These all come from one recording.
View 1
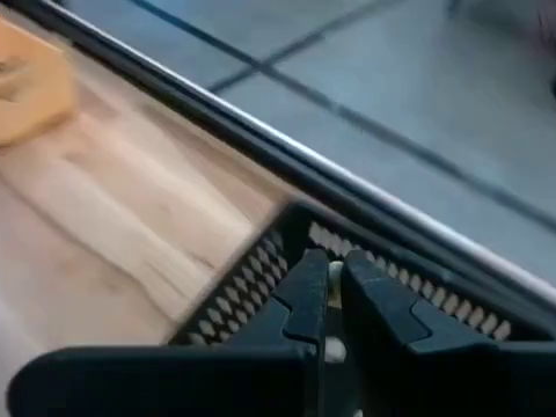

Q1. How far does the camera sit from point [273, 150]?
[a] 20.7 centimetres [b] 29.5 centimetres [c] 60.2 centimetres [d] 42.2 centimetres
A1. b

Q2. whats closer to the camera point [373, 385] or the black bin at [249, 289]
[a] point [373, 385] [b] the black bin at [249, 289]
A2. a

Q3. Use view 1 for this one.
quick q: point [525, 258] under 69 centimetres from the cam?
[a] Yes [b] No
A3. b

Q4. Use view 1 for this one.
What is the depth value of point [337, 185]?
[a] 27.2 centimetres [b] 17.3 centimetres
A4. a

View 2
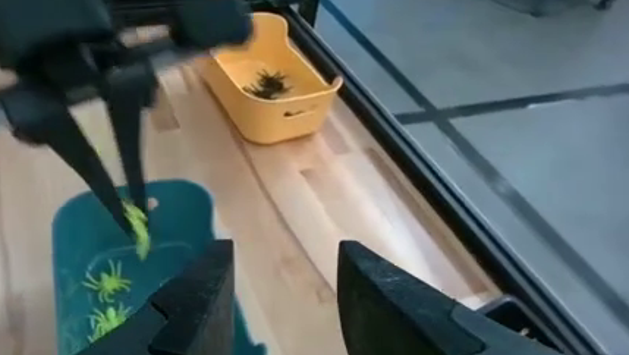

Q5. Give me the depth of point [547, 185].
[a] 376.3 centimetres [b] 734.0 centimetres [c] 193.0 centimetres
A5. c

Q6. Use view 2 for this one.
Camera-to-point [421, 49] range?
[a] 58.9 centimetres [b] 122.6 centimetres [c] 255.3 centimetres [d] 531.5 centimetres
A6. c

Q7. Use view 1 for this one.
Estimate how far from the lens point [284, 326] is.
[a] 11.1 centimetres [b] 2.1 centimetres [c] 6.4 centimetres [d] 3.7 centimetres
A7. c

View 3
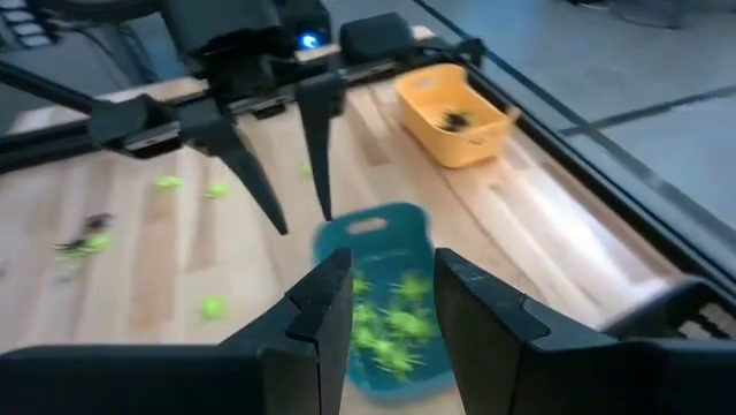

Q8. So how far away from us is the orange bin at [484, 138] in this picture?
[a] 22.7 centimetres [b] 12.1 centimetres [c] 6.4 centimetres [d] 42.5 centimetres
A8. d

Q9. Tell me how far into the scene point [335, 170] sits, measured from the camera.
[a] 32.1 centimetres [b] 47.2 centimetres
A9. b

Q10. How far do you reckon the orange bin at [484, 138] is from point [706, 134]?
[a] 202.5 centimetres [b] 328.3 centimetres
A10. a

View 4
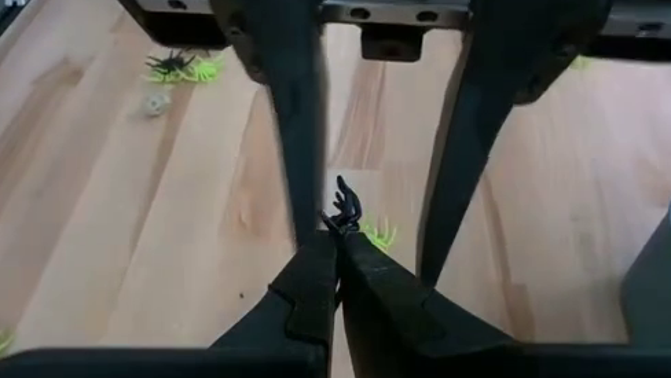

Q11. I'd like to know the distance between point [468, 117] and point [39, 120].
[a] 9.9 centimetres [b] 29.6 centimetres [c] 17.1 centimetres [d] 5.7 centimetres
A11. b

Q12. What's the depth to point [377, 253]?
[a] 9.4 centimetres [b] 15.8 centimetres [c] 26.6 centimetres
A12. a

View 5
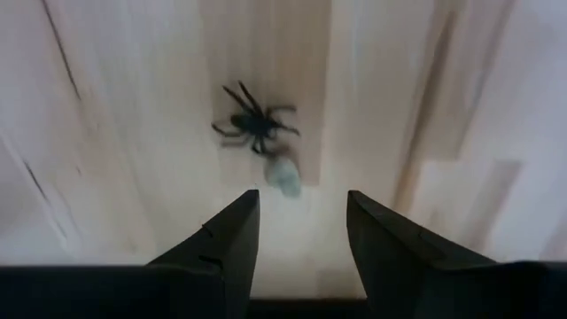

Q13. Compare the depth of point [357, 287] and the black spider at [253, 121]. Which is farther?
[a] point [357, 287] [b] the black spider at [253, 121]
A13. a

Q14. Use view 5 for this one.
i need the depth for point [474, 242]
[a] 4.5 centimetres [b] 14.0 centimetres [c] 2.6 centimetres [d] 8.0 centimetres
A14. b

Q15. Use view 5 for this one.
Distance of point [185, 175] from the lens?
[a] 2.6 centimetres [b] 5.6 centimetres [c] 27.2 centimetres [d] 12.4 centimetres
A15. d

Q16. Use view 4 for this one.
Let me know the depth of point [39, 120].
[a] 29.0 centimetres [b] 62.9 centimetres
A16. a

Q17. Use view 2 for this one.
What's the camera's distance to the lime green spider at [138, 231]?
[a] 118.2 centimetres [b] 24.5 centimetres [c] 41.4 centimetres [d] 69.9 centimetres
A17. b

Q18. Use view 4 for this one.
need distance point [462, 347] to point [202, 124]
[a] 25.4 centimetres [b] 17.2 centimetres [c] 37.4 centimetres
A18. a

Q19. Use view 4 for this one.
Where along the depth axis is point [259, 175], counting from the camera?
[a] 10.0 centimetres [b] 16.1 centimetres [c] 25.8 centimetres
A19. c

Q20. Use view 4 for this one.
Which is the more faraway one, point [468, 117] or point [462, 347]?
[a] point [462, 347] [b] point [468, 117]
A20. b

